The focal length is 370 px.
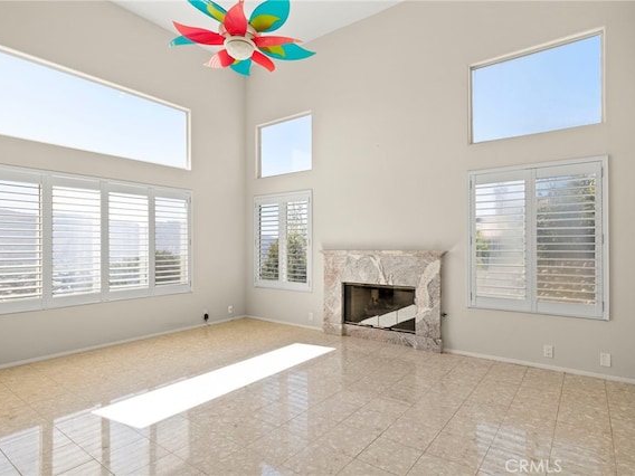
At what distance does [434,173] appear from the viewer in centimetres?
473

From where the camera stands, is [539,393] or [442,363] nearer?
[539,393]

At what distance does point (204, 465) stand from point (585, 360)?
3.74 m

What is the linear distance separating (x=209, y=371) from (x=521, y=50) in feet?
16.3

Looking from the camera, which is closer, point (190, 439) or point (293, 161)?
point (190, 439)

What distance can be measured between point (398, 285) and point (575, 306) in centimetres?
193

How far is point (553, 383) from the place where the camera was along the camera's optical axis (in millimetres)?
3554

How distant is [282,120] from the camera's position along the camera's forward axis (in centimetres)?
633

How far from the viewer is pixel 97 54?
481cm

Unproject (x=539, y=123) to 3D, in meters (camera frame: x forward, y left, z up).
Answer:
(4.10, -2.46, 1.27)

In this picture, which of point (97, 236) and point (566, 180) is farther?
point (97, 236)

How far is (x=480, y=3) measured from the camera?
444cm

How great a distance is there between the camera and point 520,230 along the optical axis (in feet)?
13.5

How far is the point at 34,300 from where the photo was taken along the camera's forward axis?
4.21m

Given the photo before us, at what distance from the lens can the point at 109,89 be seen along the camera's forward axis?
5.03m

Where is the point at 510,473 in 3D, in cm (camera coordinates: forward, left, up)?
(217, -113, -138)

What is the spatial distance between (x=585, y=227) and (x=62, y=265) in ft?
19.2

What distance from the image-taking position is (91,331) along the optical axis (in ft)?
15.5

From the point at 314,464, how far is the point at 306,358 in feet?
6.94

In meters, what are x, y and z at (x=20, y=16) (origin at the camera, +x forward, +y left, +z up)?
(4.14, 3.33, 2.49)

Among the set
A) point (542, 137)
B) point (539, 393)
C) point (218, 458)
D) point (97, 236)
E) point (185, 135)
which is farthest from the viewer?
point (185, 135)

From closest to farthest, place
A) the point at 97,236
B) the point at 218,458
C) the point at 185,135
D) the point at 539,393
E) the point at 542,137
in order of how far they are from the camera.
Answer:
1. the point at 218,458
2. the point at 539,393
3. the point at 542,137
4. the point at 97,236
5. the point at 185,135

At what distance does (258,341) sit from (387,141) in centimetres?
330
